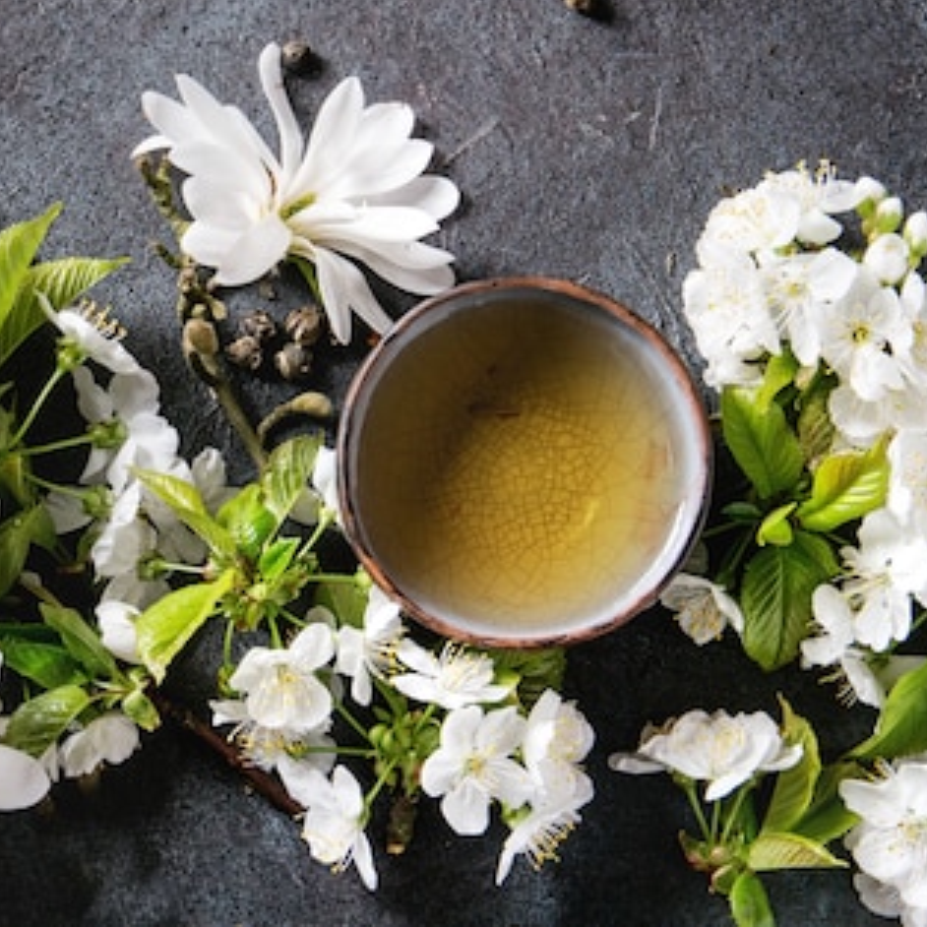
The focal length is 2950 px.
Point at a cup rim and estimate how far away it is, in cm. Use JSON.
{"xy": [671, 400], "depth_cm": 65.2}
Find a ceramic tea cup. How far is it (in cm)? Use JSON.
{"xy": [524, 462], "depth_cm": 66.4}
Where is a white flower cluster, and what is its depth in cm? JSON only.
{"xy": [450, 772], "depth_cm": 64.8}
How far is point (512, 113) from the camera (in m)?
0.711
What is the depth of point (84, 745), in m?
0.668
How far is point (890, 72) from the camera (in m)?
0.711
